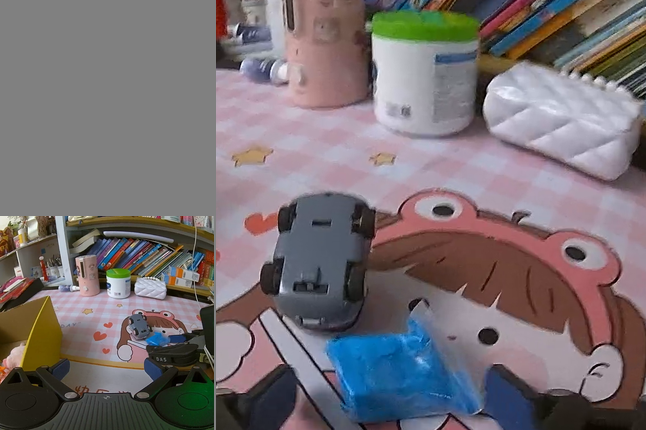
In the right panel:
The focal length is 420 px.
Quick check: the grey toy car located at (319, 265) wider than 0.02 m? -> Yes.
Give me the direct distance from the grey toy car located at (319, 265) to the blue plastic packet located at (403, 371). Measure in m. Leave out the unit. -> 0.055
